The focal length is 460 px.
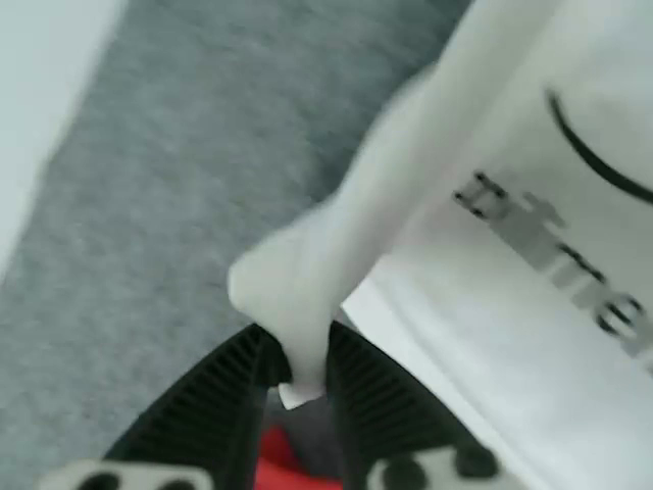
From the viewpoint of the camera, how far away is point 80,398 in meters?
0.281

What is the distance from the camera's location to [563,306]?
0.502 feet

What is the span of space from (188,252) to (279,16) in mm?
120

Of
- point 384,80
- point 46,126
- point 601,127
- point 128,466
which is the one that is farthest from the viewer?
point 46,126

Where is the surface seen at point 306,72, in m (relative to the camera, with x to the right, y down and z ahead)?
(-0.008, -0.075, 0.200)

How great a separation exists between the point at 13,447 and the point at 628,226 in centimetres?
38.8

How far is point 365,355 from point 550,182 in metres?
0.085

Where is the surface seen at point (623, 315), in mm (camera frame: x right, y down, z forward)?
(94, 22, 145)

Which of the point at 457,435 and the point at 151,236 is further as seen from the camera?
the point at 151,236

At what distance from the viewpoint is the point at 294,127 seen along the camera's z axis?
20.3cm

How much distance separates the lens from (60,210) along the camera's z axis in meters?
0.286

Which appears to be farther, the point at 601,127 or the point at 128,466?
the point at 601,127

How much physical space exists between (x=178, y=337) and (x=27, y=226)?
149mm

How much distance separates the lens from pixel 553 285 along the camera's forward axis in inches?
6.06

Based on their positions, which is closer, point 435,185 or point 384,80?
point 435,185

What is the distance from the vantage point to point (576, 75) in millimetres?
139

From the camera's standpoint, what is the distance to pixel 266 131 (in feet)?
0.690

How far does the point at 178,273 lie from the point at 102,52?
139mm

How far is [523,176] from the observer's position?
0.149 metres

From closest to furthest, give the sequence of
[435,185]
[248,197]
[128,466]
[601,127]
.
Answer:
[128,466]
[601,127]
[435,185]
[248,197]

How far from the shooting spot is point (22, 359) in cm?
31.0

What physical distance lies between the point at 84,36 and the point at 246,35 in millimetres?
113

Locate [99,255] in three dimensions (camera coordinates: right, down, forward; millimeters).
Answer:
(-130, 5, 267)
